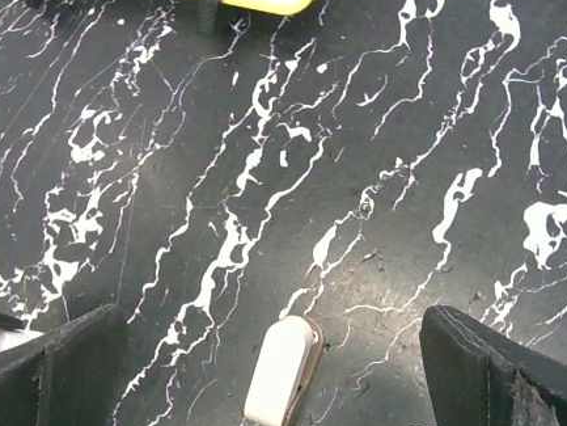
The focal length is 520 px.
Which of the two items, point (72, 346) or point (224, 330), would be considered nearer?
point (72, 346)

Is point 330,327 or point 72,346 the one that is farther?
point 330,327

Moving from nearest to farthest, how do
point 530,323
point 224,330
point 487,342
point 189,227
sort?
1. point 487,342
2. point 530,323
3. point 224,330
4. point 189,227

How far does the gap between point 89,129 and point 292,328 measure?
21.4 centimetres

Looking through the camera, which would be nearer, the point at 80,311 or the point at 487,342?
the point at 487,342

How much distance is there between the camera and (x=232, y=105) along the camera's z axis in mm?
356

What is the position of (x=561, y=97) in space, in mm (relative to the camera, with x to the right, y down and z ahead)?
(172, -71, 318)

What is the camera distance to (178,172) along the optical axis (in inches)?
13.72

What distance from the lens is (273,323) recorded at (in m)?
0.309

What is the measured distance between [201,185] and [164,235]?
0.040 meters

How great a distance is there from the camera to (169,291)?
12.84 inches

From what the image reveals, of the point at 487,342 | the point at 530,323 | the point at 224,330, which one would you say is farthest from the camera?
the point at 224,330

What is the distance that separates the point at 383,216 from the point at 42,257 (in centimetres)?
22.7

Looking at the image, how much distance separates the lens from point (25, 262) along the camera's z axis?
349mm

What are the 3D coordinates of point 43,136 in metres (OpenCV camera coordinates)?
(-0.170, -0.053, 0.375)

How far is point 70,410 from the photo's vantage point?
0.108 metres

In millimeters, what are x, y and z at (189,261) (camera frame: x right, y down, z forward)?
(-60, 31, 330)

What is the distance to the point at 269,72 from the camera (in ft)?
1.174

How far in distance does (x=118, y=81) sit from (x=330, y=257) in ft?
0.651

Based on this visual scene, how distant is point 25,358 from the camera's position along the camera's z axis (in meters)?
0.098

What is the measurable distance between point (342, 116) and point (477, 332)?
243mm

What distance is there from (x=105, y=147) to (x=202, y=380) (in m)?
0.173

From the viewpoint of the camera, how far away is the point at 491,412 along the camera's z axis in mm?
96
